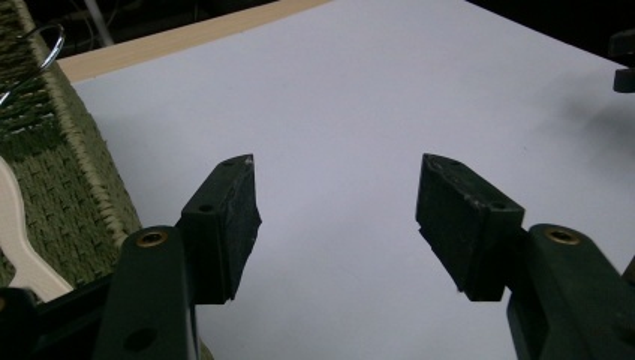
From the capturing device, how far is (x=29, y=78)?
0.275 metres

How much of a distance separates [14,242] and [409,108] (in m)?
0.352

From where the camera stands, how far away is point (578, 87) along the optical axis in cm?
42.7

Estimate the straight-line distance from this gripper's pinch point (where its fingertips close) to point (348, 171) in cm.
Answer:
19.7

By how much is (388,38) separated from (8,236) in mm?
473

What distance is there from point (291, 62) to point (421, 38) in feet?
0.693

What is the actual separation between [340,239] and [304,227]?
0.100 feet

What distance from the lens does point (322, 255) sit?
250mm

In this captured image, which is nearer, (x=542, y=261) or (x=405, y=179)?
(x=542, y=261)

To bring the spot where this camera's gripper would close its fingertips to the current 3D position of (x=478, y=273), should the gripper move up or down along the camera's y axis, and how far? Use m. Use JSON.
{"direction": "down", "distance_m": 0.021}

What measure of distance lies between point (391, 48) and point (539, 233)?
0.436m

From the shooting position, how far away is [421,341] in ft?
0.708

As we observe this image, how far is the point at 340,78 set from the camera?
40.4 cm

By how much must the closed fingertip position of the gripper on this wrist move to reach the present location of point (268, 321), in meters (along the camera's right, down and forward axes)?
(-0.043, 0.093, 0.105)

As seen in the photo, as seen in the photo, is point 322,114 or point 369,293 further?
point 322,114

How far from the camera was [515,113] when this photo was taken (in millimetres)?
384

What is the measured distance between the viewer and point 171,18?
1760 mm

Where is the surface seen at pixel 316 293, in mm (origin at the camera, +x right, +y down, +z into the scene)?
(-1, 80, 231)

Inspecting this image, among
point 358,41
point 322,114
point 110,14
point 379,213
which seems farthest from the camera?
point 110,14

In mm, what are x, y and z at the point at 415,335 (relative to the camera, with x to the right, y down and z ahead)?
(66, 104, 218)

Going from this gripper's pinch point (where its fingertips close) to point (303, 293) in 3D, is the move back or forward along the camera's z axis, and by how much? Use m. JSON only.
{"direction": "forward", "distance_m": 0.119}

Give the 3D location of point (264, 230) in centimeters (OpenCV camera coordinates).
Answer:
(-4.3, 4.0, 26.1)

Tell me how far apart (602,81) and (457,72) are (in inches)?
8.05

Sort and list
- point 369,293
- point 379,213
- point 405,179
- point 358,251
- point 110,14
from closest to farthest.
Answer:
point 369,293 → point 358,251 → point 379,213 → point 405,179 → point 110,14

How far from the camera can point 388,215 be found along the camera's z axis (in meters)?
0.279

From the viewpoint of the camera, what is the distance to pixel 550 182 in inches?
12.46

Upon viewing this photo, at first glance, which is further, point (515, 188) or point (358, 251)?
point (515, 188)
